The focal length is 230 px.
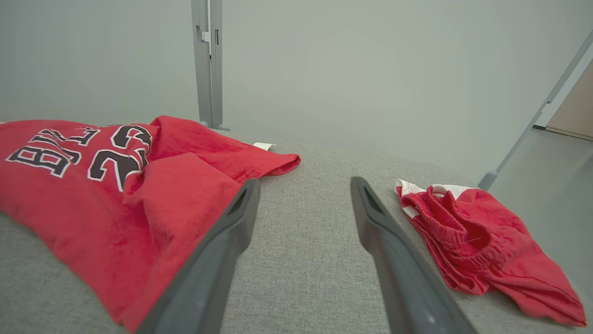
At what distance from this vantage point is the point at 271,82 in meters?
0.650

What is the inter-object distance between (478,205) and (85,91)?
101.1 cm

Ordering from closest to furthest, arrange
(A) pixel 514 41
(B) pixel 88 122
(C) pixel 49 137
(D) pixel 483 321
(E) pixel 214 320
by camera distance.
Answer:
(E) pixel 214 320 < (D) pixel 483 321 < (C) pixel 49 137 < (B) pixel 88 122 < (A) pixel 514 41

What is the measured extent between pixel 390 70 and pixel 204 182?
1.969 ft

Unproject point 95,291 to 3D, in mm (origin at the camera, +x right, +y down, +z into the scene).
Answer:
(-142, 89, 155)

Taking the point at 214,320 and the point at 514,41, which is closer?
the point at 214,320

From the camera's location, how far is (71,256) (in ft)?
0.532

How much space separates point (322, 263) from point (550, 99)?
2.935 ft

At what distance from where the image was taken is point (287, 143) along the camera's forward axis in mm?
414

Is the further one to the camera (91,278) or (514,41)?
(514,41)

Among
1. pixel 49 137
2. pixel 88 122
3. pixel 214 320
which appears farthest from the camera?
pixel 88 122

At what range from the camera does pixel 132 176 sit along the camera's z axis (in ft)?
0.709

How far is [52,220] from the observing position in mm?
171

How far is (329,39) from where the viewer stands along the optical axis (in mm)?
588

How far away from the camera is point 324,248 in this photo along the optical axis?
0.225 meters

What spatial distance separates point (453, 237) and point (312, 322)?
0.501 ft

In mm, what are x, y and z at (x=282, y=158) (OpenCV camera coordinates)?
(-18, -10, 316)

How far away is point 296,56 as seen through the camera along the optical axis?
24.04 inches

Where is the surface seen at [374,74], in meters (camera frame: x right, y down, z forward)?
(0.217, -0.253, 0.629)

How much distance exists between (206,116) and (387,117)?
1.832 ft

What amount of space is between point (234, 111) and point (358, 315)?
0.639 metres

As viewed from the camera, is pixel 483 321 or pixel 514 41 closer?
pixel 483 321

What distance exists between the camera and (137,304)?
148 mm
